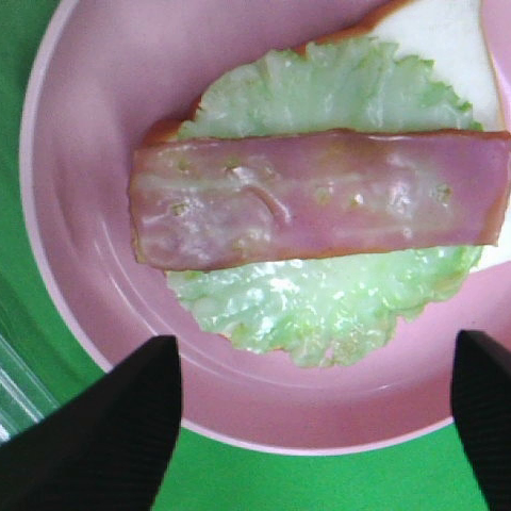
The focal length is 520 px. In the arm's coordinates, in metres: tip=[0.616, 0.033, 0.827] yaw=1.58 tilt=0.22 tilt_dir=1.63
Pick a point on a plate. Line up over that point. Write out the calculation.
Plate: at (119, 66)
Where the gripper would land: (273, 265)
Gap right in the image: about -0.044 m
Gap up in the image: about 0.061 m
Image right, in the arm's axes = (cos(yaw), sin(yaw)) = (cos(1.58), sin(1.58)) = (-0.009, 1.000)
Image up, in the arm's axes = (-sin(yaw), cos(yaw)) = (-1.000, -0.009)
Move = gap right * image right + gap up * image up = -0.044 * (-0.009, 1.000) + 0.061 * (-1.000, -0.009) = (-0.061, -0.045) m
New position = tip + move = (0.616, 0.033) + (-0.061, -0.045) = (0.555, -0.012) m
Length of the move = sqrt((-0.061)^2 + (-0.045)^2) = 0.076 m
Lined up already (within 0.02 m)? 0.076 >= 0.02, so no
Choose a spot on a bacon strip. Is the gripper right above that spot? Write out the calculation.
Bacon strip: at (218, 202)
Where the gripper would land: (273, 265)
Gap right in the image: about -0.017 m
Gap up in the image: about 0.023 m
Image right, in the arm's axes = (cos(yaw), sin(yaw)) = (cos(1.58), sin(1.58)) = (-0.009, 1.000)
Image up, in the arm's axes = (-sin(yaw), cos(yaw)) = (-1.000, -0.009)
Move = gap right * image right + gap up * image up = -0.017 * (-0.009, 1.000) + 0.023 * (-1.000, -0.009) = (-0.023, -0.017) m
New position = tip + move = (0.616, 0.033) + (-0.023, -0.017) = (0.593, 0.016) m
Length of the move = sqrt((-0.023)^2 + (-0.017)^2) = 0.029 m
Lined up (within 0.02 m)? 0.029 >= 0.02, so no
